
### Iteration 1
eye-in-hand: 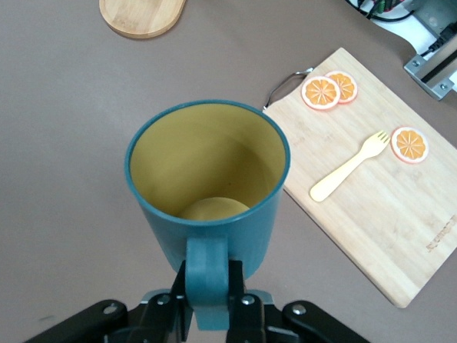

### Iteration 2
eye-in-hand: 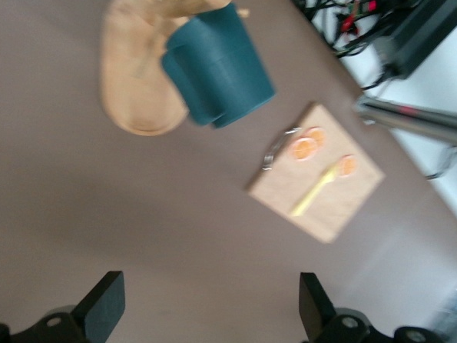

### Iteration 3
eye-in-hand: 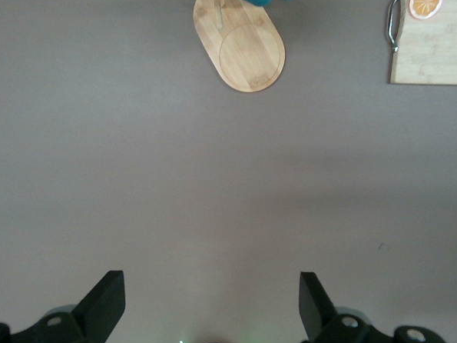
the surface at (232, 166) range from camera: 633 millimetres
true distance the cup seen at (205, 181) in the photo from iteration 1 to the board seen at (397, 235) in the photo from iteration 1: 333 millimetres
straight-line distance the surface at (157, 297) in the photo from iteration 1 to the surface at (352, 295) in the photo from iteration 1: 363 millimetres
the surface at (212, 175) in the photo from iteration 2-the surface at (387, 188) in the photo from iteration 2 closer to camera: the surface at (212, 175) in the photo from iteration 2
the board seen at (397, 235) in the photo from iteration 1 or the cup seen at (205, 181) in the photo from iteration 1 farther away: the board
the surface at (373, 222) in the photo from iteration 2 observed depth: 886 millimetres
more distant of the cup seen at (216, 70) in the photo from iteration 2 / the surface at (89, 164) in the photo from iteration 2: the surface at (89, 164) in the photo from iteration 2
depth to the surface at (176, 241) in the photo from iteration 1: 141 millimetres
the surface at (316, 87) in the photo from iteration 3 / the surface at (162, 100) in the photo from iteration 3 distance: 315 millimetres
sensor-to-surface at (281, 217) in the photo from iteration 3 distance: 651 millimetres
